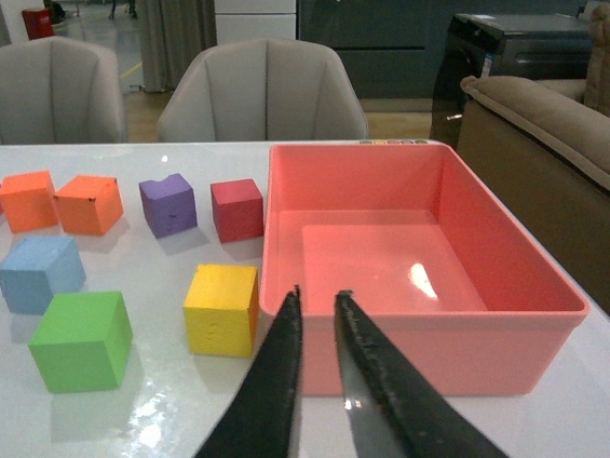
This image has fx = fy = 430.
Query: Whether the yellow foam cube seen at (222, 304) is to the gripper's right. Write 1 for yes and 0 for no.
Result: 0
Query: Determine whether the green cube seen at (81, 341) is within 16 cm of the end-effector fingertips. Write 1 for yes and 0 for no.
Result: 0
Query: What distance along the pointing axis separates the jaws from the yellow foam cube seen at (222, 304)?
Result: Roughly 0.211 m
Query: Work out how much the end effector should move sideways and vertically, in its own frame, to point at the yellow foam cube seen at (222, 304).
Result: 0.046 m left, then 0.200 m down
